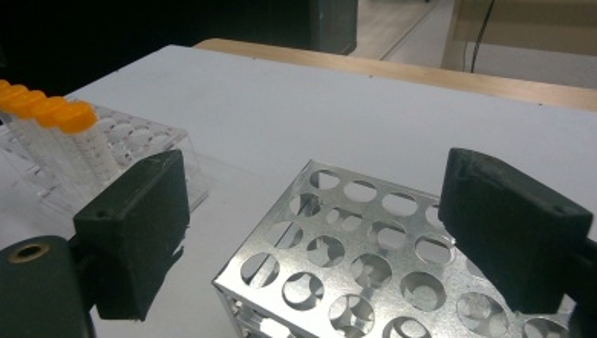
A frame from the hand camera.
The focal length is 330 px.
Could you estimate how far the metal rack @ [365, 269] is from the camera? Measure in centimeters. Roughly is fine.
15
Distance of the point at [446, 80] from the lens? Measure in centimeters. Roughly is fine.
48
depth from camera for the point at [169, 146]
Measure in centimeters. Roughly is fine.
25
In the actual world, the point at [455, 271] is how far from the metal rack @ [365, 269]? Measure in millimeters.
40
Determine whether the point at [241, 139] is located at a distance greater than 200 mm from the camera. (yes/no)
yes
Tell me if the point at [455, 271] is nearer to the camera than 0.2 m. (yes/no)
yes
